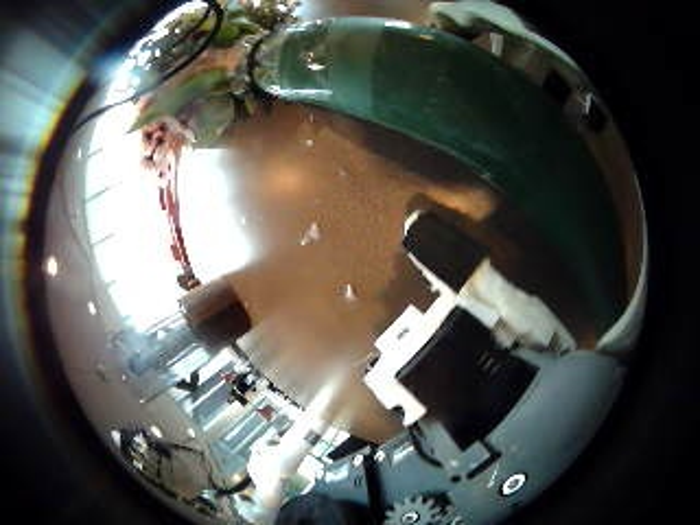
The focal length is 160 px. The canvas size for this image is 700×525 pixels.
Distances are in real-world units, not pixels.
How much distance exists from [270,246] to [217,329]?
188 millimetres

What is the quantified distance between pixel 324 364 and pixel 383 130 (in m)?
0.203

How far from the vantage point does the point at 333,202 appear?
0.084 m

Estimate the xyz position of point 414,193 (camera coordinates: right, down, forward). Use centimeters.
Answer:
(2.9, -2.7, 6.2)

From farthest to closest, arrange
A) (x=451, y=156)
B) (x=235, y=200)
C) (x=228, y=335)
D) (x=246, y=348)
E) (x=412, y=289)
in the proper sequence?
(x=246, y=348), (x=228, y=335), (x=235, y=200), (x=412, y=289), (x=451, y=156)

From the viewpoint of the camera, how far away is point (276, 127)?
8.5 centimetres

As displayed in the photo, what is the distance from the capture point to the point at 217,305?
20.9 centimetres

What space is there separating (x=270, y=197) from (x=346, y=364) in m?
0.156

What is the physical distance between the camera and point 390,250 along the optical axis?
77 millimetres

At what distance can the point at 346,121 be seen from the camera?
0.063 metres

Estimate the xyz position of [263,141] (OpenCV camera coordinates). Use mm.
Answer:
(-57, -83, 94)

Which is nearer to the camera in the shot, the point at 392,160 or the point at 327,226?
the point at 392,160

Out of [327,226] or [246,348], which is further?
[246,348]

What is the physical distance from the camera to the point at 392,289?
0.084 meters

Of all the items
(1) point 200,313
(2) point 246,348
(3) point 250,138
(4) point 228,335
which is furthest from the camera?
(2) point 246,348

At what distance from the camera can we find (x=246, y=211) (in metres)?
0.134

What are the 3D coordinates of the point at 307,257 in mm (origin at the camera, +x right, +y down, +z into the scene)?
(-25, -1, 110)

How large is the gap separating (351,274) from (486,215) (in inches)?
2.87

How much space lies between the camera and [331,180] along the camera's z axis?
0.262 feet

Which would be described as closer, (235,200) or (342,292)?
(342,292)

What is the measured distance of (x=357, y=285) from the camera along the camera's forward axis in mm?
96

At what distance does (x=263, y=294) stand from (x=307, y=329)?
0.066m

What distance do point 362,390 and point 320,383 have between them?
8.2 centimetres
